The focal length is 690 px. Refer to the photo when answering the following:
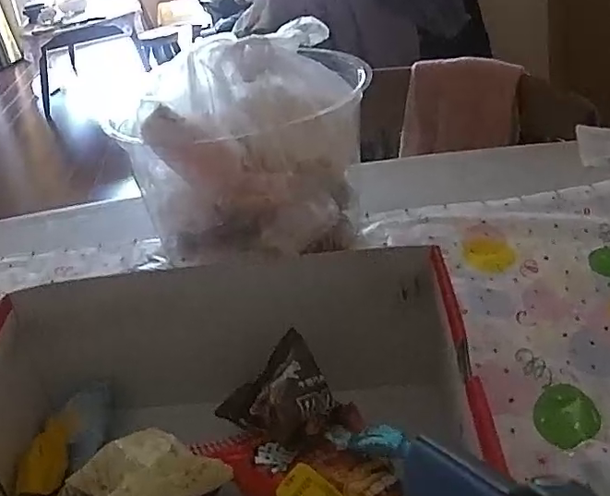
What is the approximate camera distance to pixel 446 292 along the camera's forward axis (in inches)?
14.77

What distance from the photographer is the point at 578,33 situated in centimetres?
221.2

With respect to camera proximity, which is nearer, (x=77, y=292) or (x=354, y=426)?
(x=354, y=426)

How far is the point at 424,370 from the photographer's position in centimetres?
45.7

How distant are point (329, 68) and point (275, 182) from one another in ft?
0.358

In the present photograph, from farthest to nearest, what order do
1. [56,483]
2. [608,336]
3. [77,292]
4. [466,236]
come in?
[466,236] → [608,336] → [77,292] → [56,483]

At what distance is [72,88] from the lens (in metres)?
3.919

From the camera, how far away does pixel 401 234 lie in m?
0.634

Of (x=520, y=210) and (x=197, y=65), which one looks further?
(x=520, y=210)

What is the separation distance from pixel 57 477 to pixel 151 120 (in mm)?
269

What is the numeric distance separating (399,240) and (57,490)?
1.227ft

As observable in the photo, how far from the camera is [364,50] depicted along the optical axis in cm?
194.2

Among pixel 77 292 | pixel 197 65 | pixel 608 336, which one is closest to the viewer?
pixel 77 292

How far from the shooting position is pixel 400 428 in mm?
432

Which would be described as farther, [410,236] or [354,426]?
[410,236]

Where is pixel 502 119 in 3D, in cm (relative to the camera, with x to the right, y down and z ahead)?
(26.9, -17.2, 89.2)

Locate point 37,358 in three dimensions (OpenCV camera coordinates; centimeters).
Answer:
(-18.6, 7.7, 45.0)

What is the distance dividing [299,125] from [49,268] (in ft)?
1.015

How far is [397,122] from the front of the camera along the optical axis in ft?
3.212

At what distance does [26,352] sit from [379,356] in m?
0.240

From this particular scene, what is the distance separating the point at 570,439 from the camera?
1.312 feet

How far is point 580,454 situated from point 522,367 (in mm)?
89

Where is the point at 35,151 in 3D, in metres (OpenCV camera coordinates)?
(-1.360, -0.508, 3.298)
